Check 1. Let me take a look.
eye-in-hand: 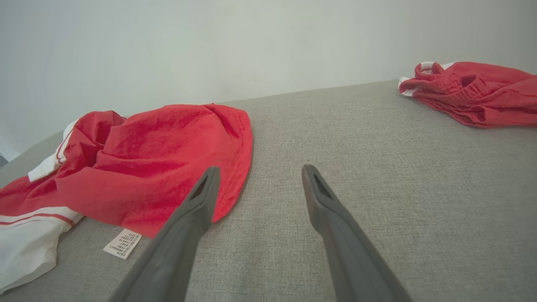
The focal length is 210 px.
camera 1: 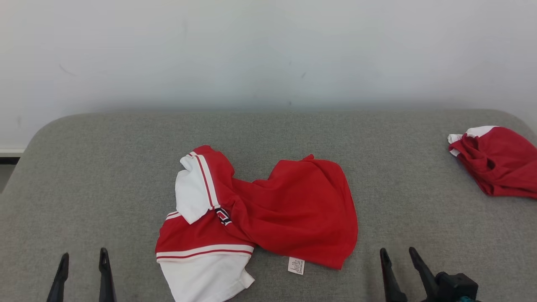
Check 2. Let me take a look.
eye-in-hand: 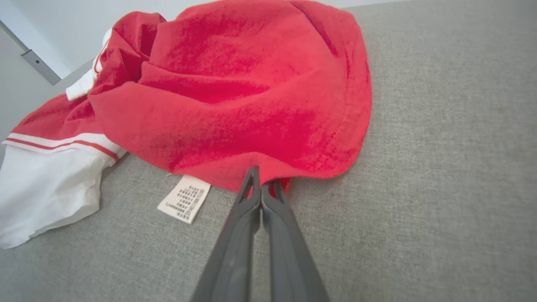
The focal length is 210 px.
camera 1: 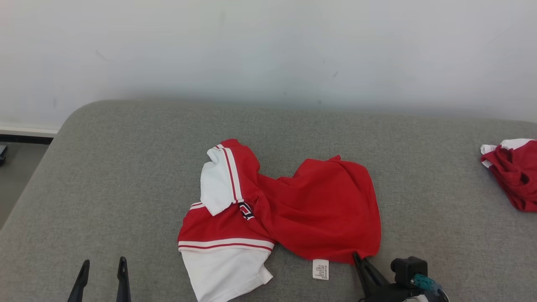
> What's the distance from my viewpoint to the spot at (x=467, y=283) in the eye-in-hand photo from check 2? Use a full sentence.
The distance between the camera and the spot at (x=467, y=283) in the eye-in-hand photo from check 2 comes out to 82 millimeters.
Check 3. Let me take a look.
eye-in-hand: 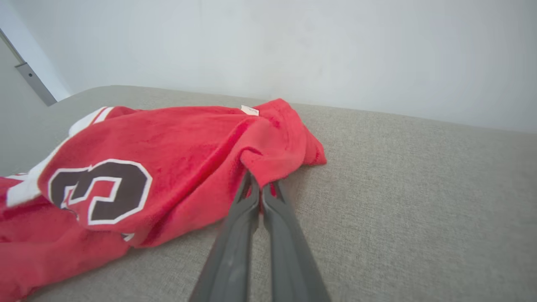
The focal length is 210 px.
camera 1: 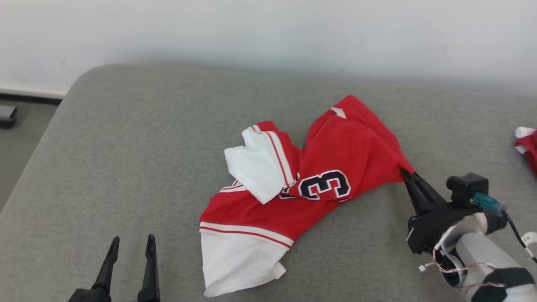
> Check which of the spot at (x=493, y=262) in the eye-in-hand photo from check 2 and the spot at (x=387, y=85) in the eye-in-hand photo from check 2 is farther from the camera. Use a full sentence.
Of the spot at (x=493, y=262) in the eye-in-hand photo from check 2 and the spot at (x=387, y=85) in the eye-in-hand photo from check 2, the one sitting further away is the spot at (x=387, y=85) in the eye-in-hand photo from check 2.
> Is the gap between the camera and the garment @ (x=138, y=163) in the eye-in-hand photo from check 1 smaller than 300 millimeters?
Yes
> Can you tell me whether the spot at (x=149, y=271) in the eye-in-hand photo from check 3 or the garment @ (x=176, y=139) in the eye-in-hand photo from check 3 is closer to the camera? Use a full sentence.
Between the spot at (x=149, y=271) in the eye-in-hand photo from check 3 and the garment @ (x=176, y=139) in the eye-in-hand photo from check 3, the one closer to the camera is the spot at (x=149, y=271) in the eye-in-hand photo from check 3.
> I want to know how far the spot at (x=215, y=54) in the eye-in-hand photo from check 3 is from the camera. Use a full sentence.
The estimated depth of the spot at (x=215, y=54) in the eye-in-hand photo from check 3 from the camera is 486 millimeters.
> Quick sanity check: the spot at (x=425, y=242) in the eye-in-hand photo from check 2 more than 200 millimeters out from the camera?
No
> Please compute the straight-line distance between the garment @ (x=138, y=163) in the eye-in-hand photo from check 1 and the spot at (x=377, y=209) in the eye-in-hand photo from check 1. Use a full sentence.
Going straight from the garment @ (x=138, y=163) in the eye-in-hand photo from check 1 to the spot at (x=377, y=209) in the eye-in-hand photo from check 1 covers 242 millimeters.
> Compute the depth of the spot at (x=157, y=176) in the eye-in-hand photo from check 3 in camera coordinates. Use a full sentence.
The spot at (x=157, y=176) in the eye-in-hand photo from check 3 has a depth from the camera of 152 millimeters.
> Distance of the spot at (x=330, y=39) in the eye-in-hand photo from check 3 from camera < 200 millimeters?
No
